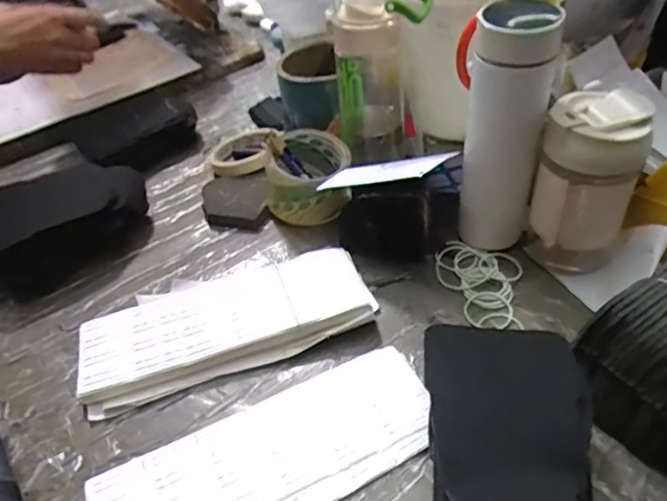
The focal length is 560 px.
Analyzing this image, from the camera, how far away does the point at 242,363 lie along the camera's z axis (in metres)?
0.48

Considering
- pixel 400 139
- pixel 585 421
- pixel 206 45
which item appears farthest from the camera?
pixel 206 45

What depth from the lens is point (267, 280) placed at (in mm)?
526

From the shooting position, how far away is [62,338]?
20.88 inches

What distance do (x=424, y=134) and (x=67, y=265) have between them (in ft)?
1.41

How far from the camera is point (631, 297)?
370 mm

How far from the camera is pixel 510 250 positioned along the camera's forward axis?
1.834 feet

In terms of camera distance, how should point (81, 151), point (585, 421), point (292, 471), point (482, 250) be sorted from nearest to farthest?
point (585, 421) < point (292, 471) < point (482, 250) < point (81, 151)

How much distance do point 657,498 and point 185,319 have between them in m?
0.39

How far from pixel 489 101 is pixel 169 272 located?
0.35 meters

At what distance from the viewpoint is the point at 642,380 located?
370 millimetres

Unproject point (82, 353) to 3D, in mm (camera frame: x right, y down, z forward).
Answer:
(-220, 90, 490)

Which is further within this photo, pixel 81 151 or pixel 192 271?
pixel 81 151

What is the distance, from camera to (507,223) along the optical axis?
542 millimetres

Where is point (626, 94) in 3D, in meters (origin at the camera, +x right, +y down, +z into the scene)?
(0.238, -0.126, 0.452)

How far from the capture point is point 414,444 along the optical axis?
1.374ft

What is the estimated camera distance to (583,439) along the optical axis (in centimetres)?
34.0

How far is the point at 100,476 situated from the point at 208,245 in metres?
0.25

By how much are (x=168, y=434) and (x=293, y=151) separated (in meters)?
0.32

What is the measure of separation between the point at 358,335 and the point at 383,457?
0.370 ft

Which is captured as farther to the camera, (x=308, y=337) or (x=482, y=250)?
(x=482, y=250)

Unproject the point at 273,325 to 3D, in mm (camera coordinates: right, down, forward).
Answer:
(-52, 65, 486)
